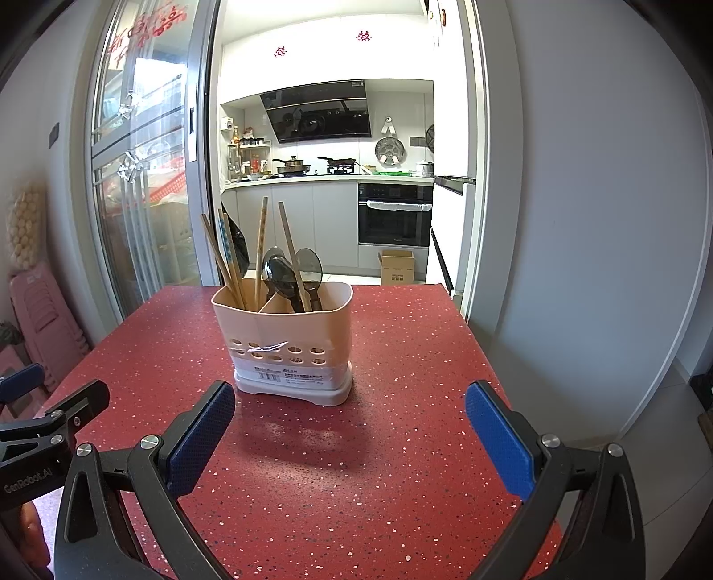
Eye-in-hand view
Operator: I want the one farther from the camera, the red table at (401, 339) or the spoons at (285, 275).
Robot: the red table
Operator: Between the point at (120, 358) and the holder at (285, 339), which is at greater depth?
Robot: the point at (120, 358)
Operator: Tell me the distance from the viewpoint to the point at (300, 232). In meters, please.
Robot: 2.067 m
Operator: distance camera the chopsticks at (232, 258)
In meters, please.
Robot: 0.324 m
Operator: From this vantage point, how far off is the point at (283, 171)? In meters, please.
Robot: 2.060 m
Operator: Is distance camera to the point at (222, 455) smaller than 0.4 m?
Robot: yep
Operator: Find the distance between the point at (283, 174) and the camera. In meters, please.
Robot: 2.043 m
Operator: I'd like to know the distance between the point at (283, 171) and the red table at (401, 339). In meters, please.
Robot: 2.101 m
